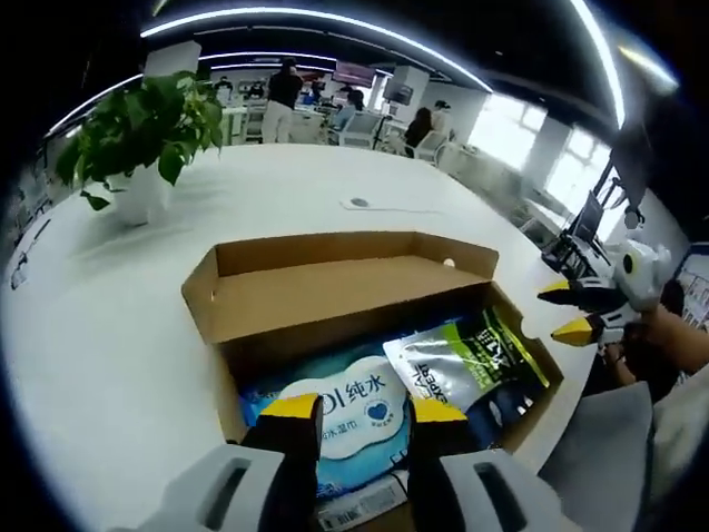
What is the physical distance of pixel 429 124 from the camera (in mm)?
2429

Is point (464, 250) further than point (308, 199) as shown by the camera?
No

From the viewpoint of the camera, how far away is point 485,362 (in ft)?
0.583

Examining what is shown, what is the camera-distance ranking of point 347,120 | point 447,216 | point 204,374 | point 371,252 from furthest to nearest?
point 347,120, point 447,216, point 371,252, point 204,374

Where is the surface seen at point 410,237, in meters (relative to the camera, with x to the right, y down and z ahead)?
(0.089, -0.046, 0.369)

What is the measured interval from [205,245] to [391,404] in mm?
337

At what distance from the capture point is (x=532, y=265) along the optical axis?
55.0cm

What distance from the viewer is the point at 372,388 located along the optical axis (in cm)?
17.2

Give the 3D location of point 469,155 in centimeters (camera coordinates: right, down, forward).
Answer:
(225.4, -229.4, 394.5)

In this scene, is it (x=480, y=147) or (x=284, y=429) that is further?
(x=480, y=147)

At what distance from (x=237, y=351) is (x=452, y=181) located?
109.0 cm

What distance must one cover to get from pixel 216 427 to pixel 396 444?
15.7 cm

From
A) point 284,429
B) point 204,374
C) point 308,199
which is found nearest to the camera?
point 284,429

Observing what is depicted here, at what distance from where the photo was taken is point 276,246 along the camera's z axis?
0.901ft

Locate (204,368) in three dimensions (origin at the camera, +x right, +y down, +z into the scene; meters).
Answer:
(-0.152, 0.097, 0.182)

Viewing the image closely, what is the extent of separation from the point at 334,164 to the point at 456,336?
2.252 ft

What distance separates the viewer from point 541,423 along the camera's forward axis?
190 mm

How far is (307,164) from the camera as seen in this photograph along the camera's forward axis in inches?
26.65

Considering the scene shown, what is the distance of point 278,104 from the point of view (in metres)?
2.010

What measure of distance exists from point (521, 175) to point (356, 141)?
3.181 m

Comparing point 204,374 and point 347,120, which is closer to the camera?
point 204,374

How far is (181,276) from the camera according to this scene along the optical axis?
0.259 meters

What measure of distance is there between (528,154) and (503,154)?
0.529m
